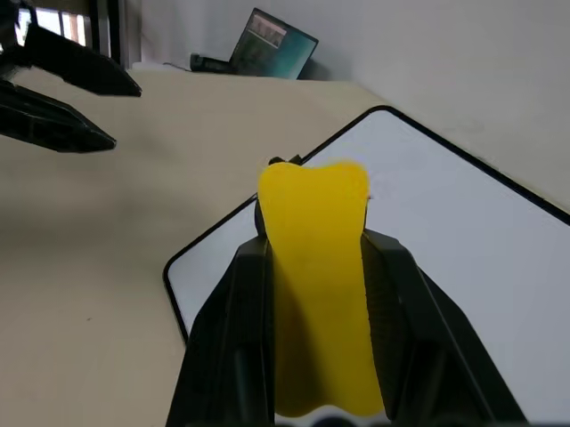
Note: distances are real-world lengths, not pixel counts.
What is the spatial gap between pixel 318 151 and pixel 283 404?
192 millimetres

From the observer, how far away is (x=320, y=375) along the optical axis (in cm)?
8.1

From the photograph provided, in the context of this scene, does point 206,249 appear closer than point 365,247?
No

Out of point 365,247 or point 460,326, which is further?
point 365,247

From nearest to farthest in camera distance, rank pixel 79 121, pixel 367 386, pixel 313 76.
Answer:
pixel 367 386
pixel 79 121
pixel 313 76

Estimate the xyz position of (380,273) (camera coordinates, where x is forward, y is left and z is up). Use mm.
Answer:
(78, -22, -13)

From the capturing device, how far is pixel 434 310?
0.07 metres

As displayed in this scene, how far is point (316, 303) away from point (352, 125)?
0.19 metres

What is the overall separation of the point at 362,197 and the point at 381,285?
31 mm

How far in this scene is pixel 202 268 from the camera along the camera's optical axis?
0.777 feet

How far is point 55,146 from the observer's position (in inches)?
7.49

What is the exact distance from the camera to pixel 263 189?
0.10 metres

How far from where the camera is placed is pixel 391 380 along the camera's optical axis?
71mm

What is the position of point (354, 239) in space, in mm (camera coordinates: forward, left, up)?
(96, -20, -7)

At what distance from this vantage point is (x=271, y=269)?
0.283 feet

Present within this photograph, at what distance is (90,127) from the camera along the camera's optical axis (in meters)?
0.19

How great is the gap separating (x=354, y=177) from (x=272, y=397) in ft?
0.20

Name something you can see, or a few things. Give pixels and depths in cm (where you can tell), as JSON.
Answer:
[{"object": "whiteboard", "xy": [463, 259]}, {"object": "yellow eraser", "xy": [317, 277], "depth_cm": 9.1}, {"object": "table", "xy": [134, 195]}, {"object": "laptop", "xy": [275, 44], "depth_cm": 106.1}]
